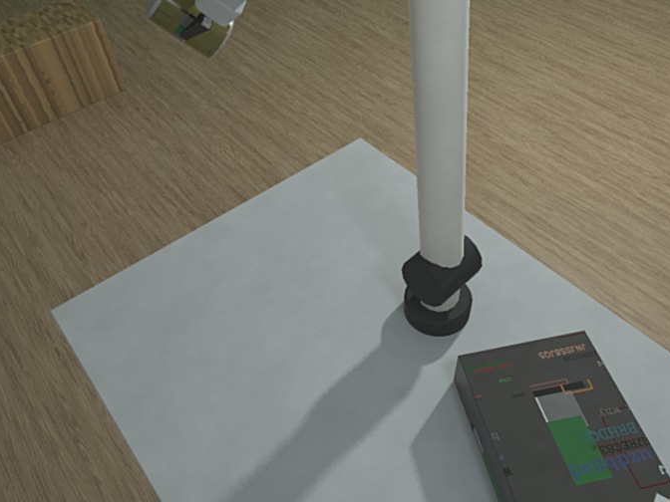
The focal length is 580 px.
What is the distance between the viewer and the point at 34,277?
1769 mm

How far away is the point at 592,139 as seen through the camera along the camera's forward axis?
6.719 ft

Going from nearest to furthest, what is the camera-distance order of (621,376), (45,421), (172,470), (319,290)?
1. (172,470)
2. (621,376)
3. (319,290)
4. (45,421)

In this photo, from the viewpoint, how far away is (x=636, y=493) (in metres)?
0.576

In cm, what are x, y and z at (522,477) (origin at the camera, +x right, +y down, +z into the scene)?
(19.1, 23.0, 59.3)

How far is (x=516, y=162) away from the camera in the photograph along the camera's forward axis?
1.991 metres

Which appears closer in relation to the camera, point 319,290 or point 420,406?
point 420,406

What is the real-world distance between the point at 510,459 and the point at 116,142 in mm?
1989

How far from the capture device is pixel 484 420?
0.635 metres

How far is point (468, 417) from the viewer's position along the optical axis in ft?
2.288

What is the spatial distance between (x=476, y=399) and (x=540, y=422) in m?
0.071

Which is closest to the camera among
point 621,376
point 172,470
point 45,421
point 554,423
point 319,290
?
point 554,423

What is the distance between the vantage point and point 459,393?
719mm

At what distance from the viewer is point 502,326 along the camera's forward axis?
78.5 centimetres

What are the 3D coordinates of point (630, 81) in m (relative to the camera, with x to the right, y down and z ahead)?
(1.148, -0.660, 2.270)

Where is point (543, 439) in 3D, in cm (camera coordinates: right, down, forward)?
(22.1, 20.0, 61.7)

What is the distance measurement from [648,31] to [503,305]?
2.270 m

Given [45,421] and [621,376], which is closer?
[621,376]

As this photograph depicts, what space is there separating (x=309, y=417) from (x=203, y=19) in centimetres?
53.0

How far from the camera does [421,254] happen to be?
713mm

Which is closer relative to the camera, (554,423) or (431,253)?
(554,423)

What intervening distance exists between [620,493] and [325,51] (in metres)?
2.294

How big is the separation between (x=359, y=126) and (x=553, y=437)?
5.574 feet
